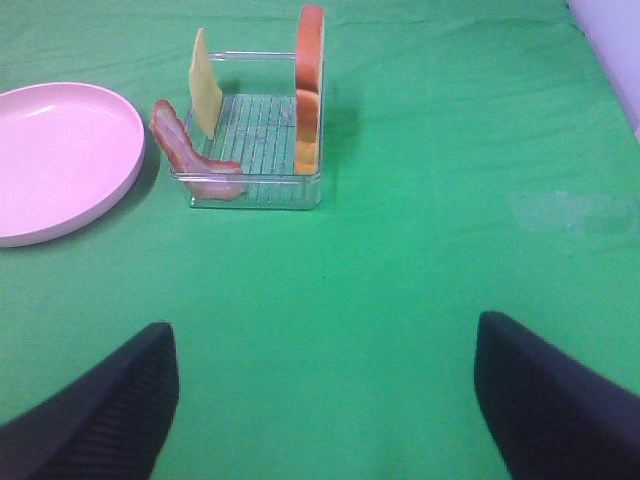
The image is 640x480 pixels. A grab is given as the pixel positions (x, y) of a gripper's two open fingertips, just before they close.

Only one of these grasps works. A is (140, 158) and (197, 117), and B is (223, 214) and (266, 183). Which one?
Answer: A

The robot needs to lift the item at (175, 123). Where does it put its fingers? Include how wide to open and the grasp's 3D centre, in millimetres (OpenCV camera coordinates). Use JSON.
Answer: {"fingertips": [[215, 193], [231, 140]], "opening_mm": 69, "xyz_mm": [-89, -52, 461]}

